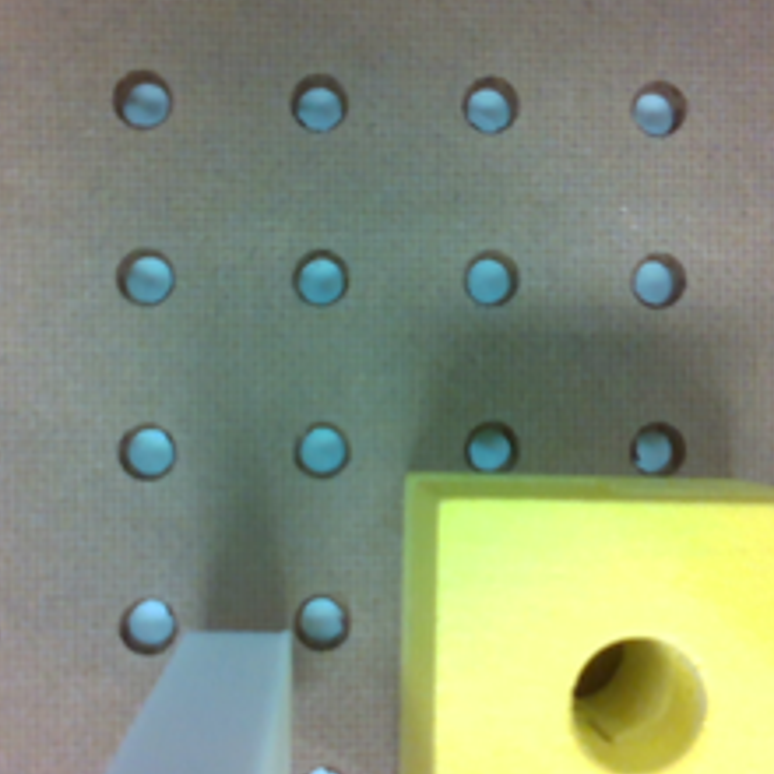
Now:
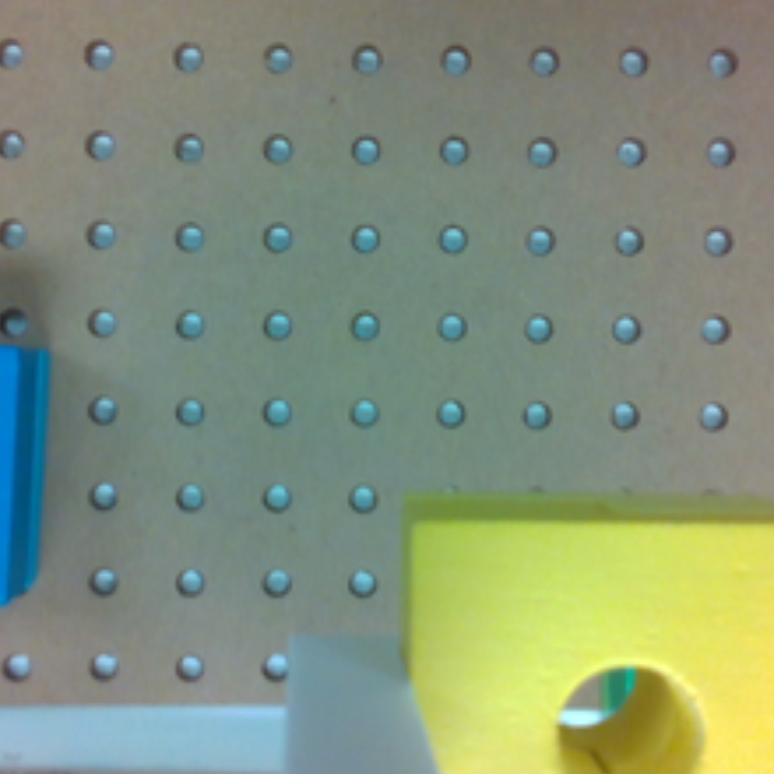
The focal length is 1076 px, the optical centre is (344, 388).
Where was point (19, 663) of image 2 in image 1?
out of view
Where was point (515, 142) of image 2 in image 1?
out of view
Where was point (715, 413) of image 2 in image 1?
out of view
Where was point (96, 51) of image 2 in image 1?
out of view
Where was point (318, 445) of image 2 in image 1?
[230, 516]
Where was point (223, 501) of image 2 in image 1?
[37, 635]
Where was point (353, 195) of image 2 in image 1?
[294, 18]
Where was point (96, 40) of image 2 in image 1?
out of view
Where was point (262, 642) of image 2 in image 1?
out of view
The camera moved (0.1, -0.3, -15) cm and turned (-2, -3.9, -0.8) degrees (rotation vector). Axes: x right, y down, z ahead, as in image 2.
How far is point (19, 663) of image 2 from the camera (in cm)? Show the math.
Same point in image 1: out of view, so can't triangulate
Depth ≈ 30.7 cm
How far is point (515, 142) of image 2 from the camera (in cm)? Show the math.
Same point in image 1: out of view, so can't triangulate
Depth ≈ 30.0 cm
